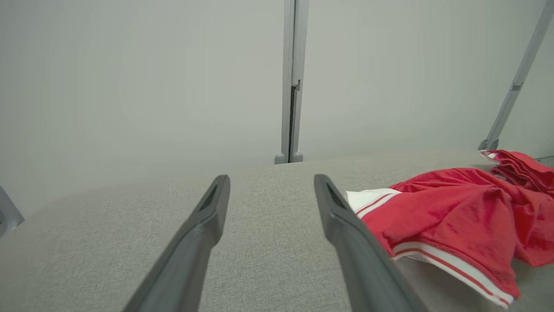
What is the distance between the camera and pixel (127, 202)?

0.361 m

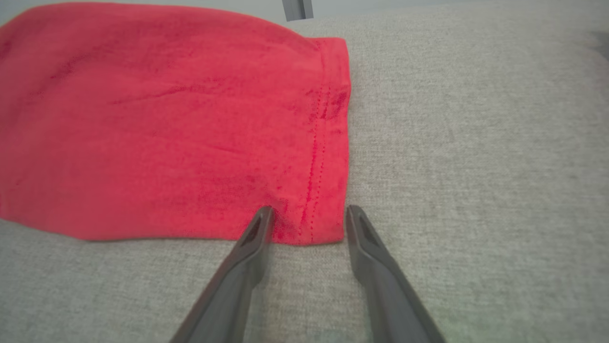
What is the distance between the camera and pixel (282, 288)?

0.085 m

